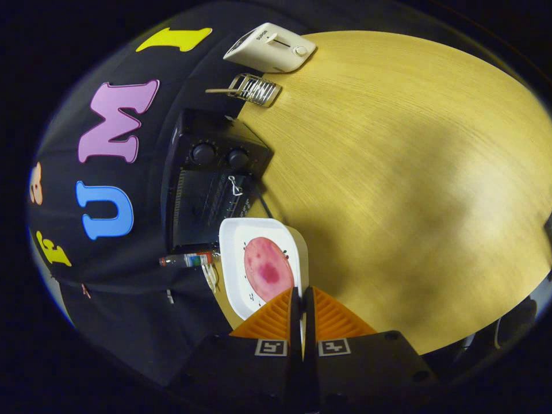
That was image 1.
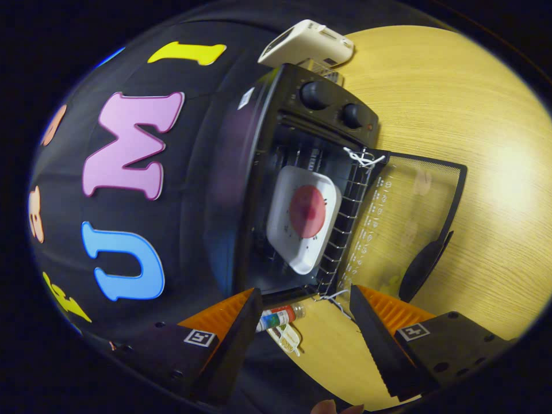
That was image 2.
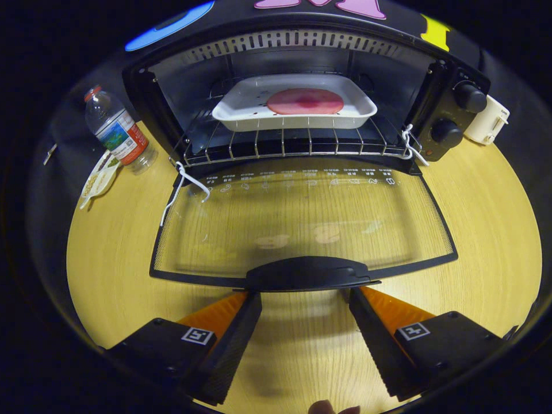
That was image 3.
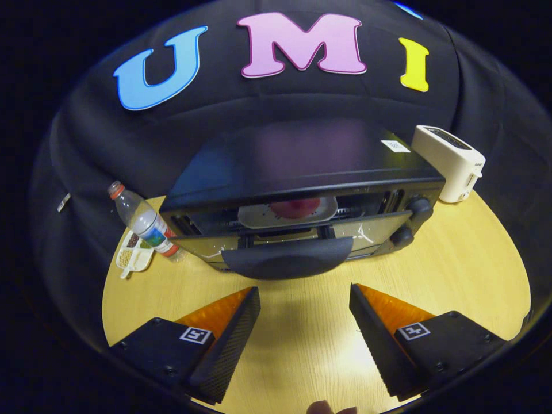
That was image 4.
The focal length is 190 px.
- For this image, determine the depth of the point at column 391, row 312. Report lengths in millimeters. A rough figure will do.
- Roughly 79 mm.
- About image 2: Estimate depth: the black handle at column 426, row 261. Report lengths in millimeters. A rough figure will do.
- Roughly 154 mm.
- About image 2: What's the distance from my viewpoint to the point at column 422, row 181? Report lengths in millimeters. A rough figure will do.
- Roughly 181 mm.
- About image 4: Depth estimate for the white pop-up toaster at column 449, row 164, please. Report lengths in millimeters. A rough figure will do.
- Roughly 278 mm.
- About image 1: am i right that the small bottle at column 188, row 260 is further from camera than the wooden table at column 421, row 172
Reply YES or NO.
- YES.
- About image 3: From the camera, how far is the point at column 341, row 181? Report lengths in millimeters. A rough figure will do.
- Roughly 195 mm.
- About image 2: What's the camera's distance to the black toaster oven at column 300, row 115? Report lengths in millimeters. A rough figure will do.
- Roughly 166 mm.
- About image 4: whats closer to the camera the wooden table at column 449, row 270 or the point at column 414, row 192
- The point at column 414, row 192.
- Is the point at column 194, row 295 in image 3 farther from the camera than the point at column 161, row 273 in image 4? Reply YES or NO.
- NO.
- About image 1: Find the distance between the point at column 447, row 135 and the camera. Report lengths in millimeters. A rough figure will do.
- Roughly 114 mm.
